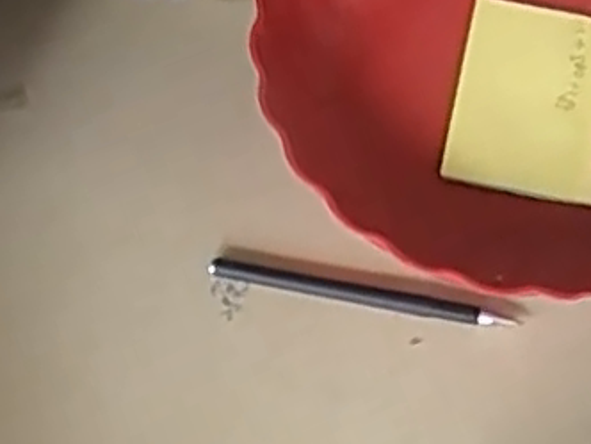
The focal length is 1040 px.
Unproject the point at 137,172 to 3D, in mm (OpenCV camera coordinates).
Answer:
(-74, -23, 492)

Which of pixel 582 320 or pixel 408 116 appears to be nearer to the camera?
pixel 582 320

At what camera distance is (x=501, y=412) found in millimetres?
440

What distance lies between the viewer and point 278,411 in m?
0.45

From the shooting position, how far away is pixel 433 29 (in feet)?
1.71

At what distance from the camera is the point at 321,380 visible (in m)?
0.45

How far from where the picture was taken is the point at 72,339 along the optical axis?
45.7 centimetres

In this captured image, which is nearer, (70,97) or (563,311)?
(563,311)

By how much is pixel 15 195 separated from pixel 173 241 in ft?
0.26

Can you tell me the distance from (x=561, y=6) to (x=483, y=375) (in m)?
0.20

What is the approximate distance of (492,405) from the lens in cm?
44.2

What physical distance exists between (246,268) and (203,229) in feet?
0.10

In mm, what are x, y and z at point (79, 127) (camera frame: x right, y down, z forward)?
(-103, -45, 504)

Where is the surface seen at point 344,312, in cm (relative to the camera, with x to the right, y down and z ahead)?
(2.2, 4.0, 46.0)

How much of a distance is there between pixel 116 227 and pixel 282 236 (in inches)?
3.02

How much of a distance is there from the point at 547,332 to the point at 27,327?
228mm

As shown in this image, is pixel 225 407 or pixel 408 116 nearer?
pixel 225 407

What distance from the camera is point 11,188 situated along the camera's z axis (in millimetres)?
491

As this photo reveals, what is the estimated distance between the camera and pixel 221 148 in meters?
0.49

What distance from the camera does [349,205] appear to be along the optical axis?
1.410 ft

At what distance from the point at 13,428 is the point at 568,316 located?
0.24 metres
